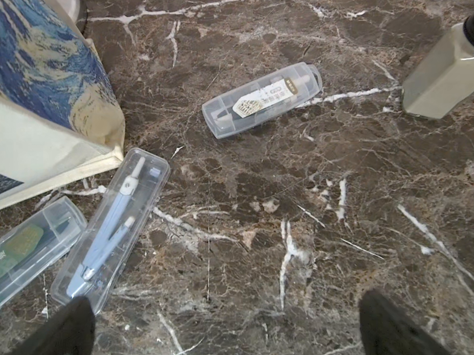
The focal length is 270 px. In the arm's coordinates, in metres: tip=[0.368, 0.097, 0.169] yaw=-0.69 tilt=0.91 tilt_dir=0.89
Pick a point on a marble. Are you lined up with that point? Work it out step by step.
Marble: pixel (354, 197)
Going straight down, the gripper lands at: (229, 298)
Offset right in the image ≈ 0.124 m
Offset up in the image ≈ 0.084 m
Image right, in the arm's axes = (cos(yaw), sin(yaw)) = (cos(-0.69), sin(-0.69)) = (0.771, -0.637)
Image up, in the arm's axes = (-sin(yaw), cos(yaw)) = (0.637, 0.771)
Move = offset right × image right + offset up × image up = 0.124 × (0.771, -0.637) + 0.084 × (0.637, 0.771) = (0.149, -0.014) m
New position = tip + move = (0.368, 0.097) + (0.149, -0.014) = (0.517, 0.083) m
Length of the move = √(0.149² + (-0.014)²) = 0.150 m
Lined up (within 0.02 m)? 0.150 ≥ 0.02, so no
